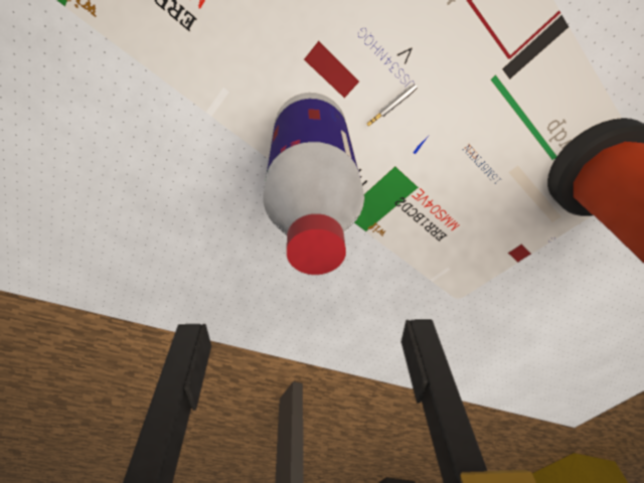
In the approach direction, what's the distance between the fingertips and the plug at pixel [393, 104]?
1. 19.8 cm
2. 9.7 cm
1
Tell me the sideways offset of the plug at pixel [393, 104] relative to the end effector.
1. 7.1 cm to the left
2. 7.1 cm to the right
2
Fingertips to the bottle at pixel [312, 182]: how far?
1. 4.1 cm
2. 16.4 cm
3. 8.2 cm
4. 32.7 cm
3
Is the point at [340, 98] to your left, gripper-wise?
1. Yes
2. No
2
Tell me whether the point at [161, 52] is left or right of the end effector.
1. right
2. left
2
